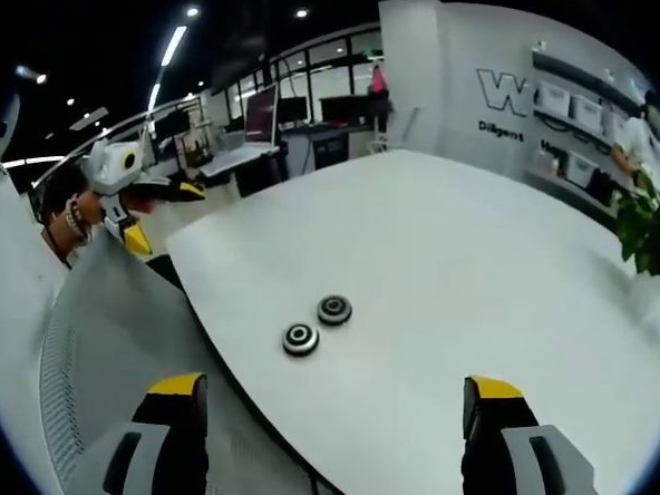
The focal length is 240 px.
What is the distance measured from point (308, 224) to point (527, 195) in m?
0.829

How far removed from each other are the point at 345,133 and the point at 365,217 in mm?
2040

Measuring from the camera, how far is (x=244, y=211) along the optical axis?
603mm

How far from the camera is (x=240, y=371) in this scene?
23.4 centimetres

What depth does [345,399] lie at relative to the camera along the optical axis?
0.670 feet

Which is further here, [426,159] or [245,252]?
[426,159]

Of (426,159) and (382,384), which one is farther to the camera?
(426,159)

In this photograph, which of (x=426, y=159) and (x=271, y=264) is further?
(x=426, y=159)

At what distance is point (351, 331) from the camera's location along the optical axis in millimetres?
277

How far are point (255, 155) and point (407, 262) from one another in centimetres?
60.7

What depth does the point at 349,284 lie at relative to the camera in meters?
0.345

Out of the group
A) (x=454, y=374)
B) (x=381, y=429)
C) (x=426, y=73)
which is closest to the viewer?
(x=381, y=429)

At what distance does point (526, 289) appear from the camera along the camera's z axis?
0.973 feet

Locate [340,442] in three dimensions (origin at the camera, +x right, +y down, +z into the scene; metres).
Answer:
(0.009, 0.181, 0.166)

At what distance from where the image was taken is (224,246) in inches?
18.16

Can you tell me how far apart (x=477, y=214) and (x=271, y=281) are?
51.4 cm

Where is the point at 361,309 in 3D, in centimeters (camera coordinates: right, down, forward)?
(4.2, 8.2, 30.5)

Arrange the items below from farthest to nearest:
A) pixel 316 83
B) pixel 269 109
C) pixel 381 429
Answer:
1. pixel 316 83
2. pixel 269 109
3. pixel 381 429

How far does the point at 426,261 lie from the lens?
378 mm

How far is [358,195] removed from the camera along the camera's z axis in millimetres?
625

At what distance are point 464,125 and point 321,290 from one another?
2.501m

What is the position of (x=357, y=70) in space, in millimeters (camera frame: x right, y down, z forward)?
(384, -2675, 2808)

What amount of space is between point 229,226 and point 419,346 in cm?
48.5
